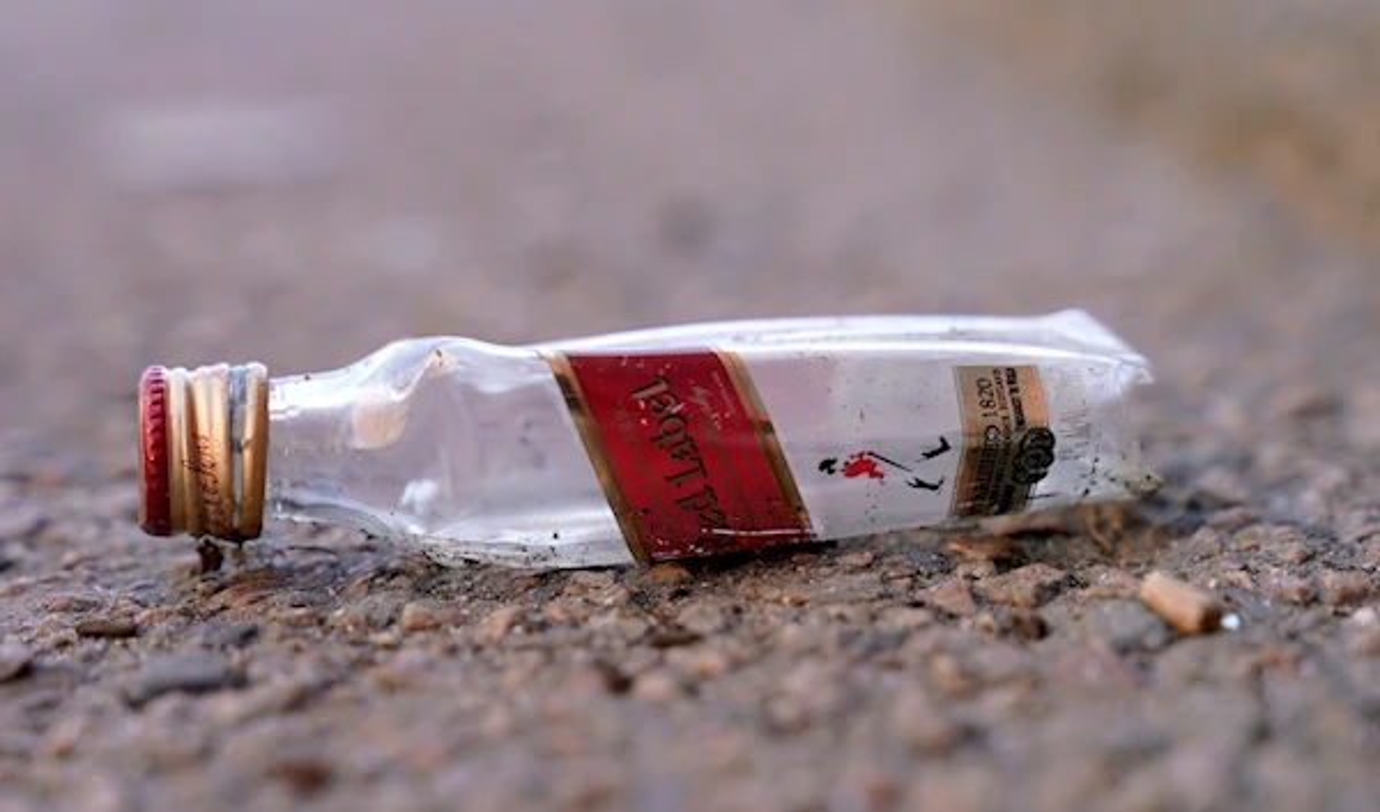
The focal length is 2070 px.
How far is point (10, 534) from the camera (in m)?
0.271
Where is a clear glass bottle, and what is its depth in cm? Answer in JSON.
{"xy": [668, 435], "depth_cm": 23.0}
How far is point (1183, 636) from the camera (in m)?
0.213
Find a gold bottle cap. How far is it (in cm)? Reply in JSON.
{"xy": [203, 449], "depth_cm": 22.6}
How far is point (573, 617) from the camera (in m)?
0.225
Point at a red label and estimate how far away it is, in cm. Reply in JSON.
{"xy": [684, 452], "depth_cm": 23.0}
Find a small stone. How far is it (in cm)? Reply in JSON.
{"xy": [182, 677], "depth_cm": 21.5}
